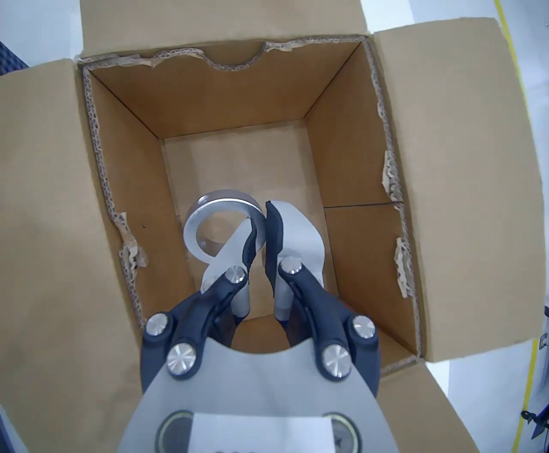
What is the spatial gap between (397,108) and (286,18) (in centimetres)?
11.7

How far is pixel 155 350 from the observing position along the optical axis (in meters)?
0.064

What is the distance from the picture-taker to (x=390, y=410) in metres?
0.152

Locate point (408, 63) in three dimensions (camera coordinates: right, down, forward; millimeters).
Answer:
(122, -130, 161)

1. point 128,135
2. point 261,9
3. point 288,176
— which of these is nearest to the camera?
point 261,9

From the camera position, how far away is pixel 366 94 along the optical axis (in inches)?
7.09

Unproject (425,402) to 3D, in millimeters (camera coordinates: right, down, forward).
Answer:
(137, 158, 154)

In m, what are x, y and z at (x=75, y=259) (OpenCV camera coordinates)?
(-0.131, 0.029, 0.136)

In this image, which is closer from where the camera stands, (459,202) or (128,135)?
(459,202)

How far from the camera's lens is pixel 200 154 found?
297 millimetres

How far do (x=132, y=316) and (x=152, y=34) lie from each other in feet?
0.684

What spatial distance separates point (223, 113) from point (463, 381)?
694 mm

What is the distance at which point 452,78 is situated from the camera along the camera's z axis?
6.16 inches

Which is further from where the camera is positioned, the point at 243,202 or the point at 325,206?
the point at 325,206

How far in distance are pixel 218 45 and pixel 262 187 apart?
18.3 cm

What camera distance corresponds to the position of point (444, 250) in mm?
168

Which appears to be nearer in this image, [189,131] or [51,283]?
[51,283]

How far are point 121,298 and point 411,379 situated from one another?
25.7 centimetres

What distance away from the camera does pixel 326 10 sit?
15.9 cm

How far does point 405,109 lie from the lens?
0.164m

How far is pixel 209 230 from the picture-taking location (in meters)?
0.302

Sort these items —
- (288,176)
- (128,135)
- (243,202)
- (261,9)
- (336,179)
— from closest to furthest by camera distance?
(243,202) < (261,9) < (128,135) < (336,179) < (288,176)

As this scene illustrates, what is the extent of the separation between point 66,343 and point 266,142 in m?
0.304
